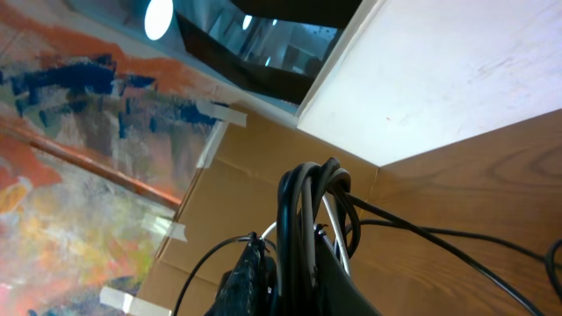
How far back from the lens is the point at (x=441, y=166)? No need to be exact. 71 centimeters
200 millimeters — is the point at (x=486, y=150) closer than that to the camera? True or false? false
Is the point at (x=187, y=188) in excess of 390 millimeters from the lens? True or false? true
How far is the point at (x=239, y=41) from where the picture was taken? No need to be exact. 82 centimeters
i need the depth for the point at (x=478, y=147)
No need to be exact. 62 centimeters
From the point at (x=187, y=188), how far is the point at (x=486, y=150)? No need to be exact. 85 centimeters
